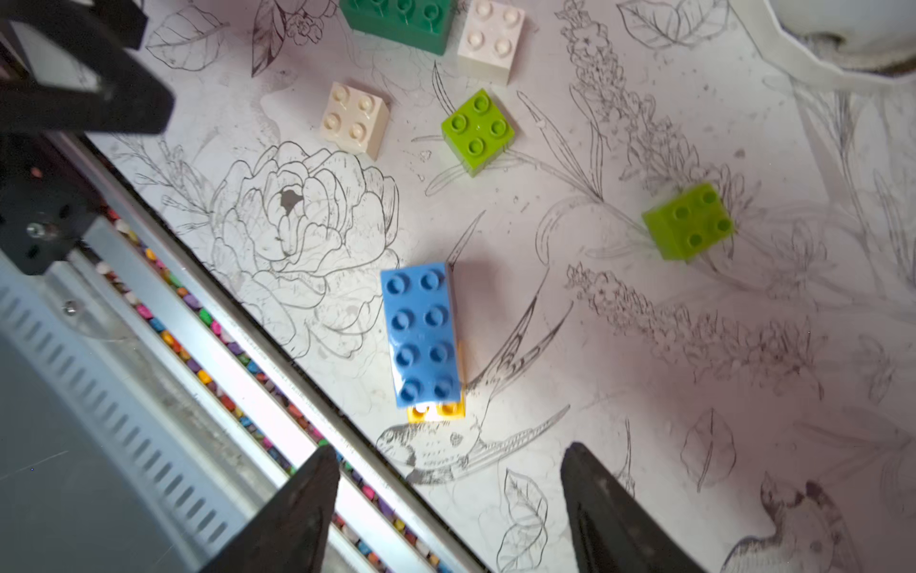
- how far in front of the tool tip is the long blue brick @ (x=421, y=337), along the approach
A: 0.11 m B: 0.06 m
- B
